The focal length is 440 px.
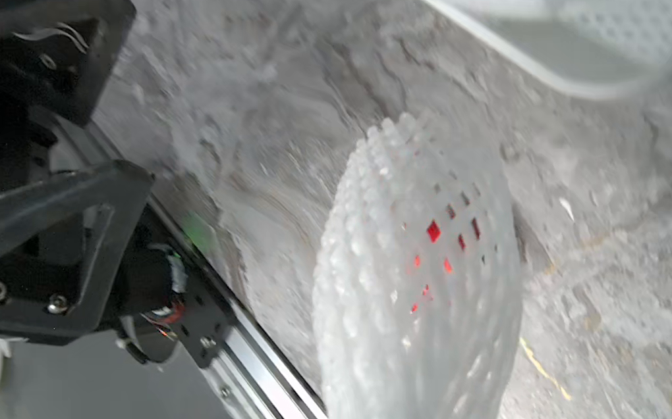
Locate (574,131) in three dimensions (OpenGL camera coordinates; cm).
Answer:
(14.8, 4.5, -26.5)

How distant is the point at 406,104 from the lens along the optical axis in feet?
1.10

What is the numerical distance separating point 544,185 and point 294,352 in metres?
0.25

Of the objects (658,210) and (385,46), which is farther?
(385,46)

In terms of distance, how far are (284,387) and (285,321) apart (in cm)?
5.8

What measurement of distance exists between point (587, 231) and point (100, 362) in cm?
57.5

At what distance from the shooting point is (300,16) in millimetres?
398

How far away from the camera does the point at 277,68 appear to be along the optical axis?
1.351 feet

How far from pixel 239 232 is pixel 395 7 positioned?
0.758ft

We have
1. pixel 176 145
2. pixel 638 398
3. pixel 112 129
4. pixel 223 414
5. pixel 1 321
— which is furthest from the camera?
pixel 112 129

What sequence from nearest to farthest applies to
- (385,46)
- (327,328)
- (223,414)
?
(327,328)
(385,46)
(223,414)

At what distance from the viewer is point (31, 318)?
0.595ft

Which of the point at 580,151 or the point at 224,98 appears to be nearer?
the point at 580,151

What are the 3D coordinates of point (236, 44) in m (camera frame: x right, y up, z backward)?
(-0.089, 0.140, -0.443)

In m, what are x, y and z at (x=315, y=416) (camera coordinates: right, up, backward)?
(-0.017, -0.170, -0.377)

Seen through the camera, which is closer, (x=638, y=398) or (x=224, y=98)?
(x=638, y=398)

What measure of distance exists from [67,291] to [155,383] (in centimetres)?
37.1

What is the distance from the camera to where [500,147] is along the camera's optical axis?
291 mm

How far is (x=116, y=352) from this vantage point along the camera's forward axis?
0.55 meters

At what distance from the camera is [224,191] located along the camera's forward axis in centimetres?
45.0

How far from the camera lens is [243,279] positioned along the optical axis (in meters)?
0.43

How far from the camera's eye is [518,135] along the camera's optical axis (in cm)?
28.4

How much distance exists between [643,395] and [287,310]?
11.00 inches
